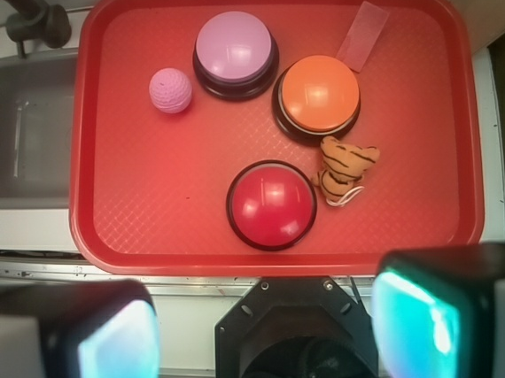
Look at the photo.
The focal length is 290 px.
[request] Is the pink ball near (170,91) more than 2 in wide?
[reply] No
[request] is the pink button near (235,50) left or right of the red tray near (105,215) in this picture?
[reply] right
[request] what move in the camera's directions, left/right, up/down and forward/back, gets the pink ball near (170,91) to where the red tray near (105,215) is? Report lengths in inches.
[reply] left 2.9, down 4.5, forward 0.9
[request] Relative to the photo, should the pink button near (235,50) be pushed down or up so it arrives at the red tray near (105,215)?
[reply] down
